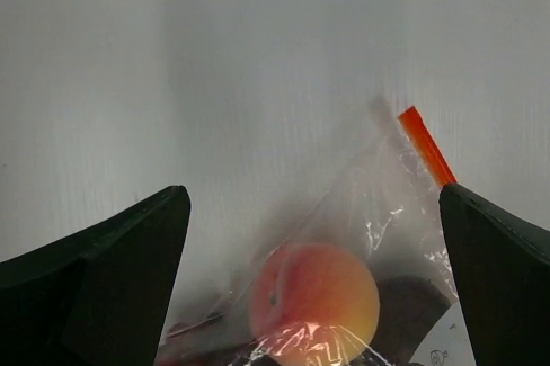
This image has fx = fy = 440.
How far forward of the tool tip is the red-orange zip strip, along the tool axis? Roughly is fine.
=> 0.12 meters
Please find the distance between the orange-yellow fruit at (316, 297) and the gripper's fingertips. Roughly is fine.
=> 0.11 meters
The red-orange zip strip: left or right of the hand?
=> Right
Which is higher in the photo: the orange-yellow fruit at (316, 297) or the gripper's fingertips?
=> The gripper's fingertips
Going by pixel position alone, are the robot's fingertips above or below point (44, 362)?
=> Above
